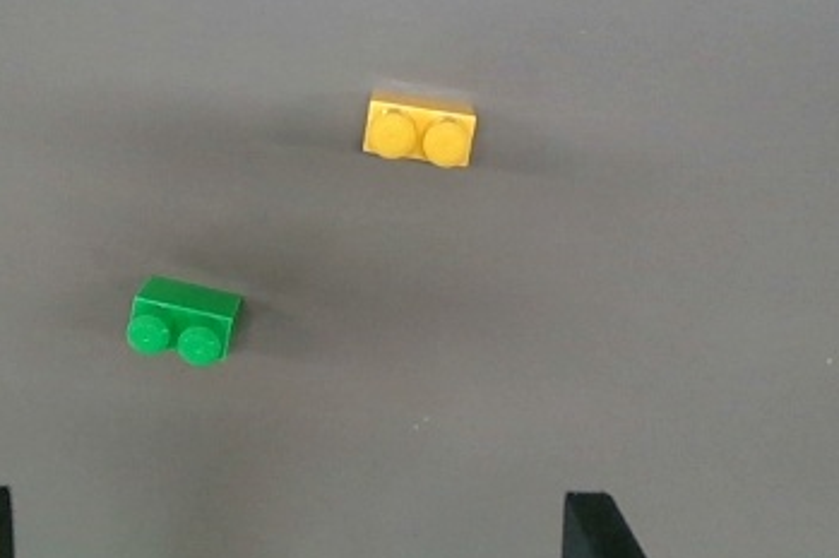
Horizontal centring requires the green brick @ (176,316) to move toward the right.
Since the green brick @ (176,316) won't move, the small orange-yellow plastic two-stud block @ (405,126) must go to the left in the image to meet it.
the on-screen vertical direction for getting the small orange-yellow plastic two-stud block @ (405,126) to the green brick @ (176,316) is down
